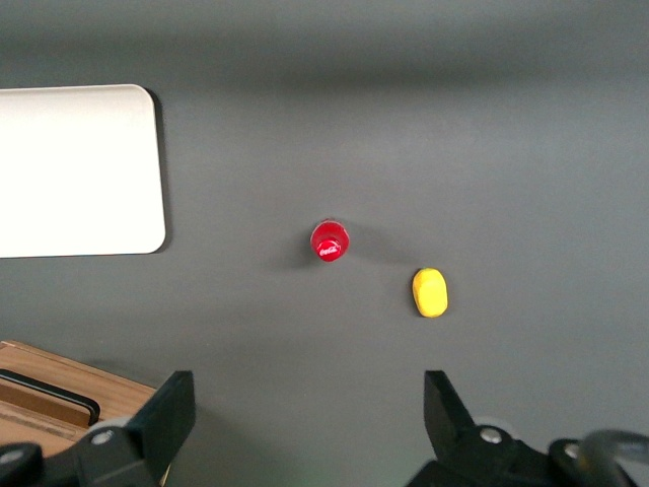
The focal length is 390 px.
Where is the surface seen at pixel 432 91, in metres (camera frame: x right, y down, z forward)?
(0.160, -0.236, 0.602)

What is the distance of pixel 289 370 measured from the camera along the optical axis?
26.39 inches

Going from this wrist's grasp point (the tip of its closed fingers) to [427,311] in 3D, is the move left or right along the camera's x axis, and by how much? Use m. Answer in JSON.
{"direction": "right", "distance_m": 0.164}

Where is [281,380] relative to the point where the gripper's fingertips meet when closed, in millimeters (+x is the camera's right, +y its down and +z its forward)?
(-73, 183, 518)

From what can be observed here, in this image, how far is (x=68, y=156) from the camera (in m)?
0.622

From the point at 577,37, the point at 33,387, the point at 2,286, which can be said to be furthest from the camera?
the point at 2,286

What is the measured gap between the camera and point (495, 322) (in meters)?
0.653

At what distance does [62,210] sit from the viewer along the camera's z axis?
2.081ft

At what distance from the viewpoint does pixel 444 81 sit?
23.62 inches

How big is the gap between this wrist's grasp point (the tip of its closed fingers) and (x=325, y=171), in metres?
0.496

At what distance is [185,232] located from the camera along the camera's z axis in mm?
638

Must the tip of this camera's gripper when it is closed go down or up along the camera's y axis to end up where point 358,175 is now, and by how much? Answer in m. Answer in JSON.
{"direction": "up", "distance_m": 0.163}

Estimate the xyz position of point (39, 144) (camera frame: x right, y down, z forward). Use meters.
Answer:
(-0.465, -0.159, 0.620)

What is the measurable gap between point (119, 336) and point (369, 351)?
429mm

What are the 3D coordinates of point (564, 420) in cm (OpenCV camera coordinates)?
(41.1, 30.9, 67.7)

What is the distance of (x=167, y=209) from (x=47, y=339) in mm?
317

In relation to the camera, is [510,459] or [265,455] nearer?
[510,459]

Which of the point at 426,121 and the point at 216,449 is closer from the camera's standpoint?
the point at 426,121

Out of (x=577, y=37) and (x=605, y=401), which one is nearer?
(x=577, y=37)

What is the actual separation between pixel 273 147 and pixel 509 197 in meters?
0.385

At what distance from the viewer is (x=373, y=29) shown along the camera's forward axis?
1.939 ft

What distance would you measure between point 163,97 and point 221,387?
1.600 ft

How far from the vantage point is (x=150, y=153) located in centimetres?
61.8

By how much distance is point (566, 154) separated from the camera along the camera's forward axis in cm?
61.3

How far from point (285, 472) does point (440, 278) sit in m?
0.446

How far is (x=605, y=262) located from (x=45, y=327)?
37.42 inches

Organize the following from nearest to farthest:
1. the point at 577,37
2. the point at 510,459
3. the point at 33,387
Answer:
1. the point at 510,459
2. the point at 33,387
3. the point at 577,37
